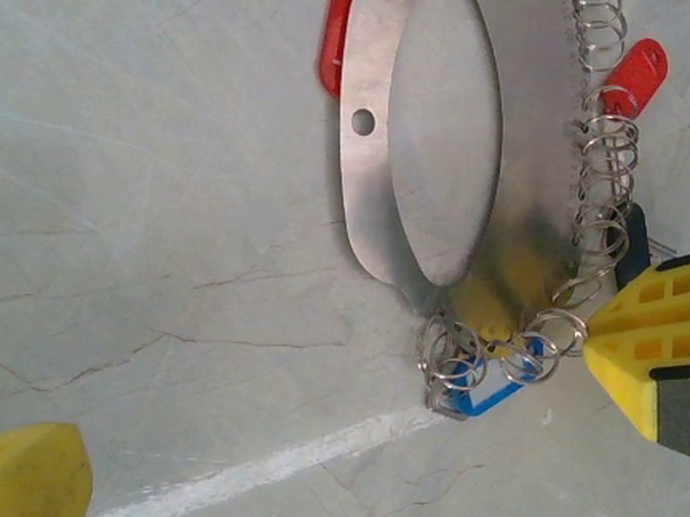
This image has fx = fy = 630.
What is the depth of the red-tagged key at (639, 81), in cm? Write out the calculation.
True size ≈ 2.1 cm
Edge pixels: (617, 65), (654, 92)
Size in the image = √((654 - 617)² + (92 - 65)²) = 46 px
Distance from the camera = focal length · true size / size in the image = 630 · 2.1 / 46 = 28.8 cm
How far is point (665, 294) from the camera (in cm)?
23.2
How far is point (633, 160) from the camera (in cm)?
28.0
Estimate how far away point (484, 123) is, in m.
0.243
